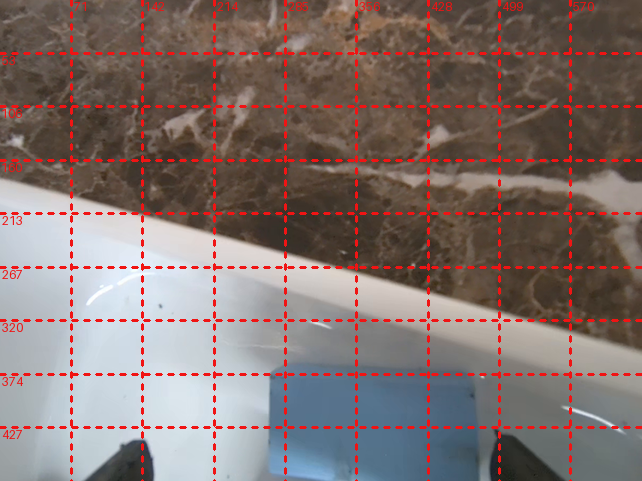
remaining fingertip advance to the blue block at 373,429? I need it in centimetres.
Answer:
0.8 cm
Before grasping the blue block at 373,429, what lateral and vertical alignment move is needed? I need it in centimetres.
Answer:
right by 1.5 cm, then up by 0.0 cm
